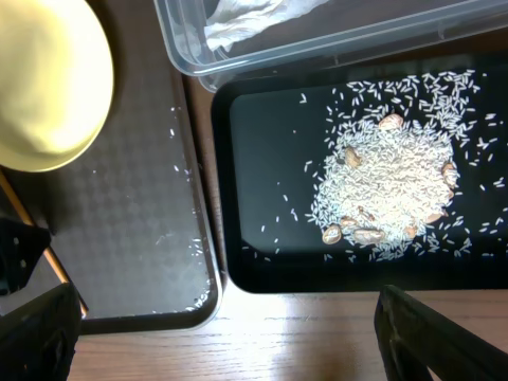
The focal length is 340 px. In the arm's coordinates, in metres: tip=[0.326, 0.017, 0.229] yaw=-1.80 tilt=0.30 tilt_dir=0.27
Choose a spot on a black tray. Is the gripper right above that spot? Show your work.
Black tray: pixel (297, 270)
Spot straight below the gripper: (261, 183)
Gap right in the image: about 0.038 m
Gap up in the image: about -0.085 m
Image right, in the arm's axes = (cos(yaw), sin(yaw)) = (cos(-1.80), sin(-1.80)) = (-0.227, -0.974)
Image up, in the arm's axes = (-sin(yaw), cos(yaw)) = (0.974, -0.227)
Move = gap right * image right + gap up * image up = 0.038 * (-0.227, -0.974) + (-0.085) * (0.974, -0.227) = (-0.091, -0.018) m
Goal = tip + move = (0.326, 0.017) + (-0.091, -0.018) = (0.235, -0.001) m
Distance to move = sqrt((-0.091)^2 + (-0.018)^2) = 0.093 m
Lined up (within 0.02 m)? 0.093 >= 0.02, so no
